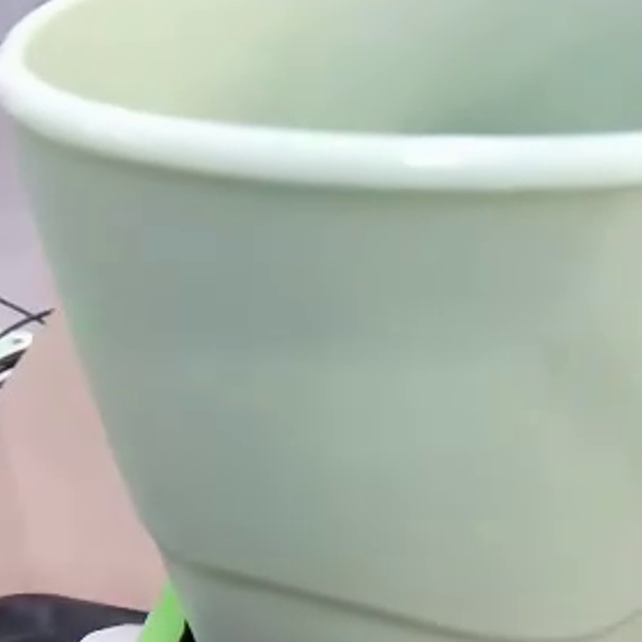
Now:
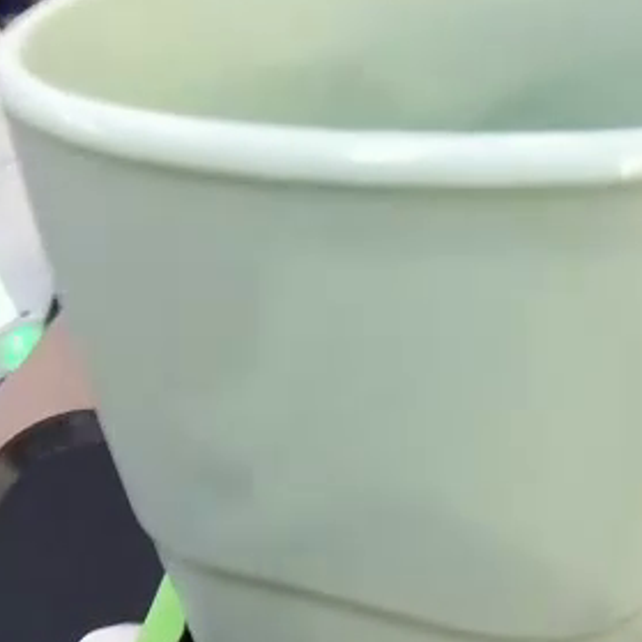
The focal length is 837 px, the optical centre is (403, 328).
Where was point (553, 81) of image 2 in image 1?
moved
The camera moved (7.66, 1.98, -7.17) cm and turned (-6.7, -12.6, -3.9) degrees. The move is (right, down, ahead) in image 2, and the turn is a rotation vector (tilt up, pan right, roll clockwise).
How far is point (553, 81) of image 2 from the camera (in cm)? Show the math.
Same point in image 1: it moved, so can't triangulate
Estimated depth: about 10.7 cm
